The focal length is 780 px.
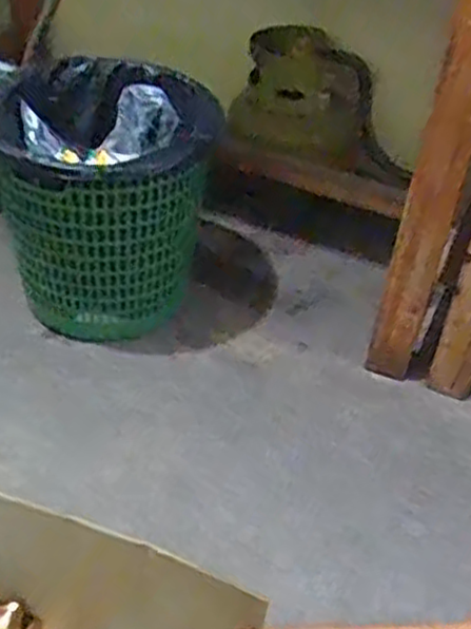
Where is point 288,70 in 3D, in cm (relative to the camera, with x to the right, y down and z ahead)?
(9.4, -43.0, 139.5)

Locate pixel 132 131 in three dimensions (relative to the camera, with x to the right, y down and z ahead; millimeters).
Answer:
(-150, -266, 1159)

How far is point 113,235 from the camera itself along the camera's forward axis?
1.06 metres

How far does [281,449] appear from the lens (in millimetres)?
1050

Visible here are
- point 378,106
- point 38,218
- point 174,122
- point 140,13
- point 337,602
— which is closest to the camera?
point 337,602

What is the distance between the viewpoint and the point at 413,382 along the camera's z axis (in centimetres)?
116.2

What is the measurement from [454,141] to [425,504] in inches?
18.01

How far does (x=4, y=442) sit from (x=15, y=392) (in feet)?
0.31

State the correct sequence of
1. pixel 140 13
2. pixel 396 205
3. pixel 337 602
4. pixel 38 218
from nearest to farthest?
1. pixel 337 602
2. pixel 38 218
3. pixel 396 205
4. pixel 140 13

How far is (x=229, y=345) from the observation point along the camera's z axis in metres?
1.21

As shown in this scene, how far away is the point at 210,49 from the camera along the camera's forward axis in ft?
5.84

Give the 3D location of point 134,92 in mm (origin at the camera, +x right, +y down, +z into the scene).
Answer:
(-143, -314, 1128)

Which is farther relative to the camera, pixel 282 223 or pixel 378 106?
pixel 378 106

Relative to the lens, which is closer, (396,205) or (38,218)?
(38,218)

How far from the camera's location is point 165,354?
1194 millimetres

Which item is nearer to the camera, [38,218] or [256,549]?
[256,549]

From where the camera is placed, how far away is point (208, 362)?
1174mm

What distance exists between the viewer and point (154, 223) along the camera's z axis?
3.511 feet

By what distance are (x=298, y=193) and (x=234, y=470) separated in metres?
0.54

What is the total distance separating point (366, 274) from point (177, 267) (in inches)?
15.59

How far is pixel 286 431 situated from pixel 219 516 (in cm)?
16.9

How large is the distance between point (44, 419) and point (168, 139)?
445mm

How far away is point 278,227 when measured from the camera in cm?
141.2
